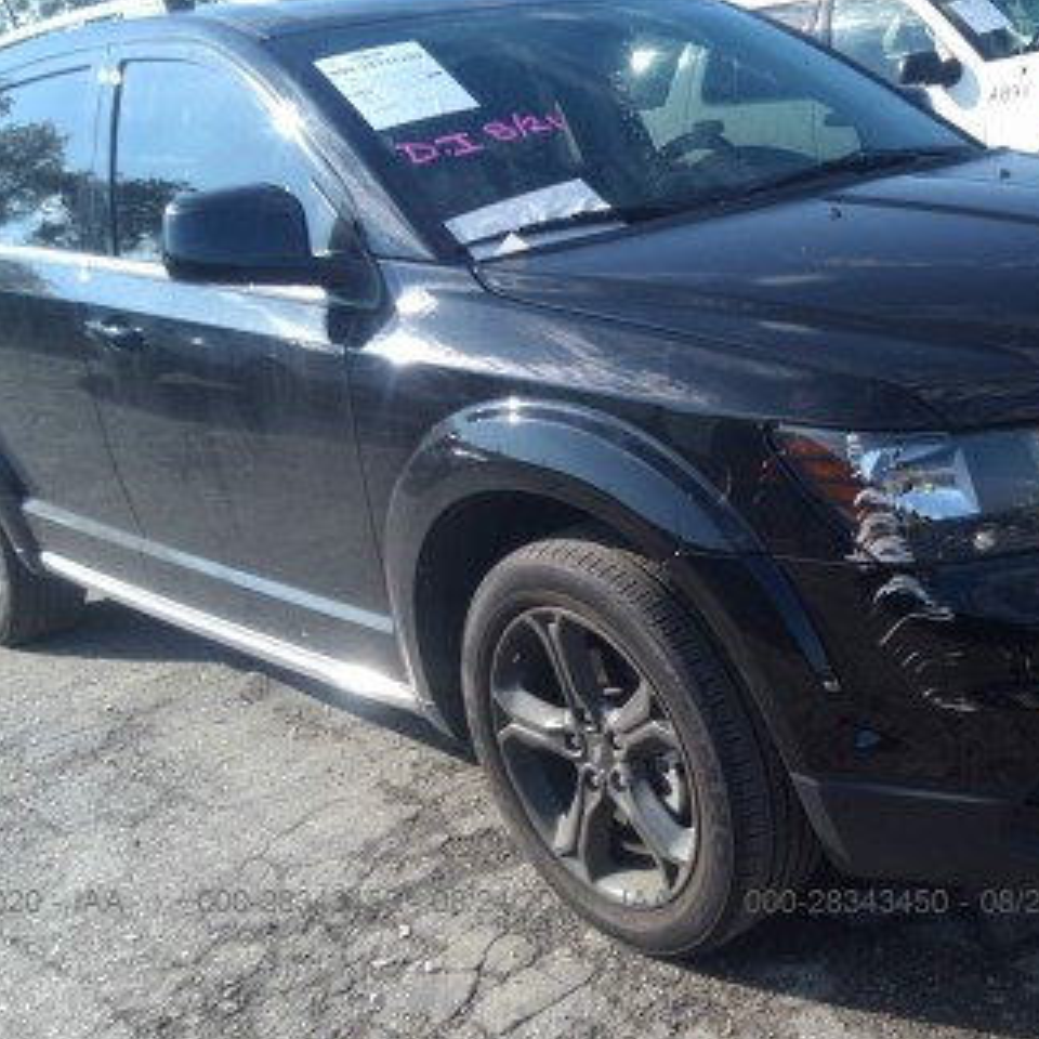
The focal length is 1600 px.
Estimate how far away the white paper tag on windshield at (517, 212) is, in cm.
326.6
